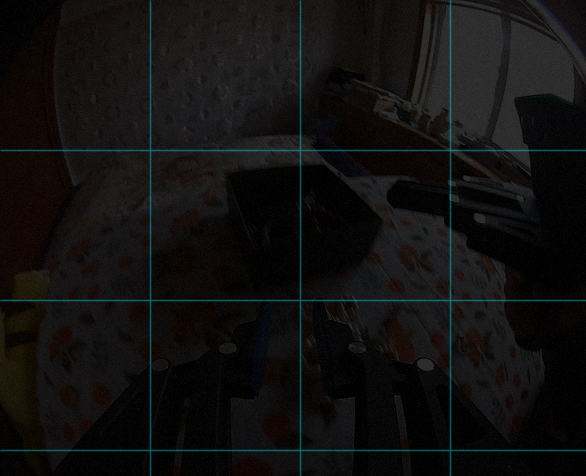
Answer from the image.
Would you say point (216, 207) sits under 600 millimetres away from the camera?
yes
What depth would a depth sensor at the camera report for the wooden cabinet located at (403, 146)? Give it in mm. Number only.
1290
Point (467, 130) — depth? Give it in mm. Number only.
1157
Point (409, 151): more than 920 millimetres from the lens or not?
yes
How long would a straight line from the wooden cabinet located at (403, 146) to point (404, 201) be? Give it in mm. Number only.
1494
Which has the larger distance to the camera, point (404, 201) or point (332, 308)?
point (332, 308)
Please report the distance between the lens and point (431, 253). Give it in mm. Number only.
264
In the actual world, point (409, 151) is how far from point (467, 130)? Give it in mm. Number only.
638
